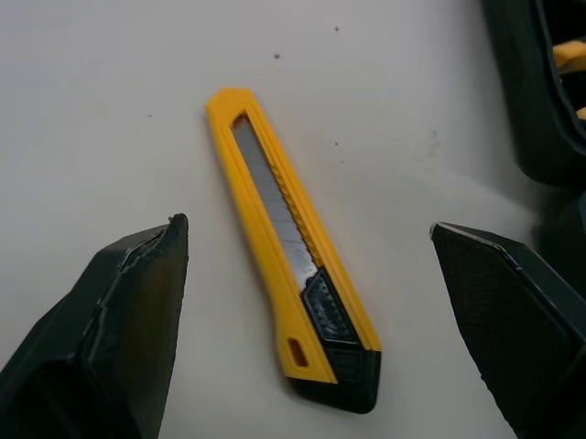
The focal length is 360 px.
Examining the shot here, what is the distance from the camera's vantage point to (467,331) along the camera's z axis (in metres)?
0.084

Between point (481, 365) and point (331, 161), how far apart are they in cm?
10.8

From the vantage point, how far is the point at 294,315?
5.32 inches

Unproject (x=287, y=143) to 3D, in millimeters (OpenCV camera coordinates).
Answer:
(-3, -35, 169)

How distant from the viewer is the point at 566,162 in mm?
154

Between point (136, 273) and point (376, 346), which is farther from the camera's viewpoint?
point (376, 346)

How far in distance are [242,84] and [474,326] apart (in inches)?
6.17

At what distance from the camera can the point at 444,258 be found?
94 mm

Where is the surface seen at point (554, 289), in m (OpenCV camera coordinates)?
(0.045, 0.012, 0.062)

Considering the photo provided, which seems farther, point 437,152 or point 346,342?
point 437,152

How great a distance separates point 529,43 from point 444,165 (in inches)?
3.06

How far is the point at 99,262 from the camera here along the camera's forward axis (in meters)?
0.066

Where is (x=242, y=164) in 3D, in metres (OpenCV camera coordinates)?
(-0.023, -0.025, 0.163)

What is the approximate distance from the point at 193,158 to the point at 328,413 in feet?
0.399

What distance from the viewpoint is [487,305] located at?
75 millimetres

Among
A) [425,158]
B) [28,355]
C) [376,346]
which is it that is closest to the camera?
[28,355]

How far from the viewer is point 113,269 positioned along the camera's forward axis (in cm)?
6.4

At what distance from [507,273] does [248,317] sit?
0.095 m

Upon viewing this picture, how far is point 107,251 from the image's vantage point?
0.226ft

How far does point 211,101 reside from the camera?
17.8 centimetres

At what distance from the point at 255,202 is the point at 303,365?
6.8cm

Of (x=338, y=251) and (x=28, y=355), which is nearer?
(x=28, y=355)

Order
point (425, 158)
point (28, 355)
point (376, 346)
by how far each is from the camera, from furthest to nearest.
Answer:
point (425, 158) > point (376, 346) > point (28, 355)
